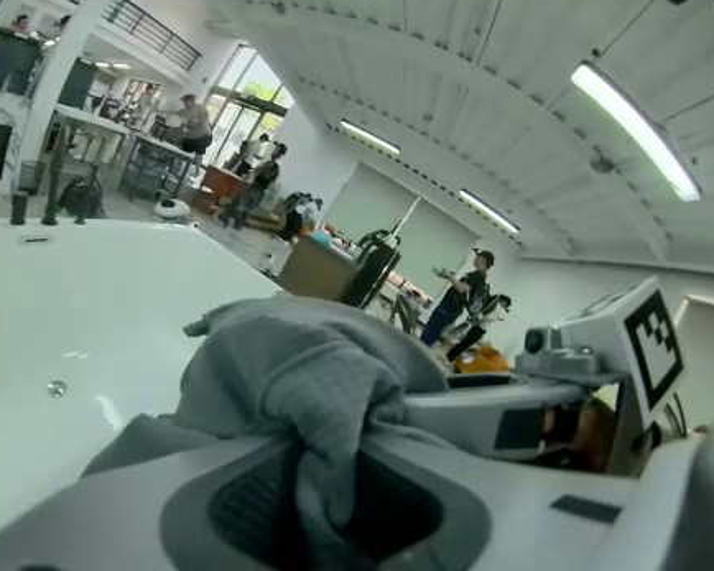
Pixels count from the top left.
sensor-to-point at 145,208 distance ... 7 ft
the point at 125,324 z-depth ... 2 ft
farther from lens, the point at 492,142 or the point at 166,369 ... the point at 492,142
